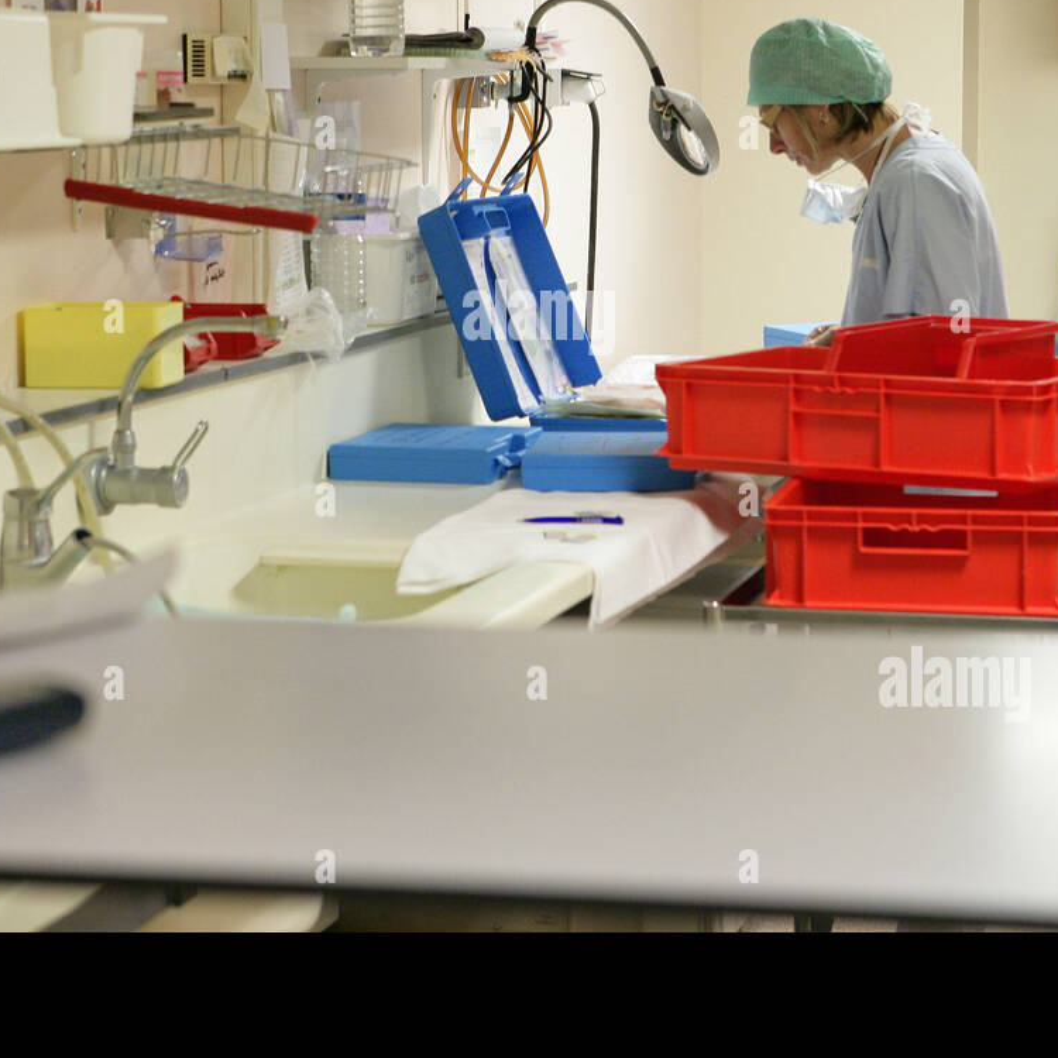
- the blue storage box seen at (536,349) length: 0.5 m
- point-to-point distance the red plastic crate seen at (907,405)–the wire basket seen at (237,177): 1.1 m
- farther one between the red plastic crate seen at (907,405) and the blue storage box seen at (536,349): the blue storage box
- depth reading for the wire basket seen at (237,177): 4.1 m
